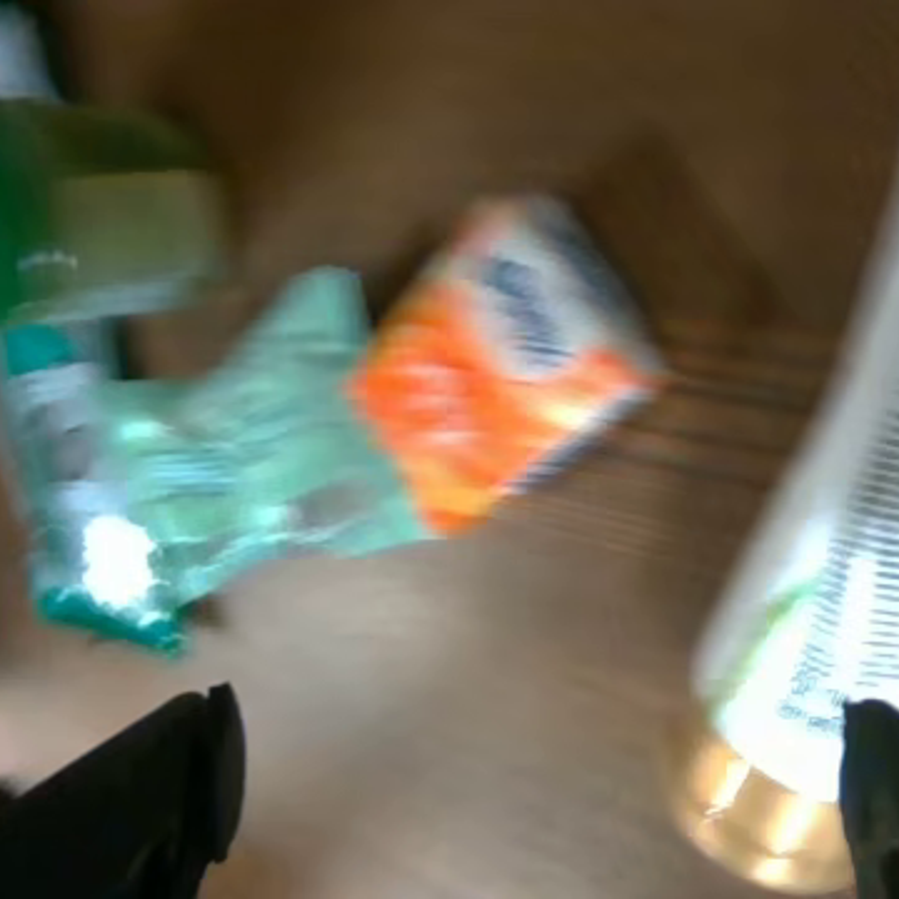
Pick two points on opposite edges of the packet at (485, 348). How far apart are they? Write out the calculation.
Real size ≈ 5.9 cm
Edges: (428, 268), (565, 461)
Size in the image = √((565 − 428)² + (461 − 268)²) = 237 px
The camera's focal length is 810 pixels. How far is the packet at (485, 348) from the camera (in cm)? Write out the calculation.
Distance from the camera = focal length × real size ÷ size in the image = 810 × 5.9 ÷ 237 = 20.2 cm
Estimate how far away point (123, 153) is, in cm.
25.2
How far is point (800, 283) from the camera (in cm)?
17.2
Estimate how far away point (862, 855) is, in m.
0.088
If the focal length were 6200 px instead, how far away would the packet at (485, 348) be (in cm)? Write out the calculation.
Distance from the camera = focal length × real size ÷ size in the image = 6200 × 5.9 ÷ 237 = 154.3 cm
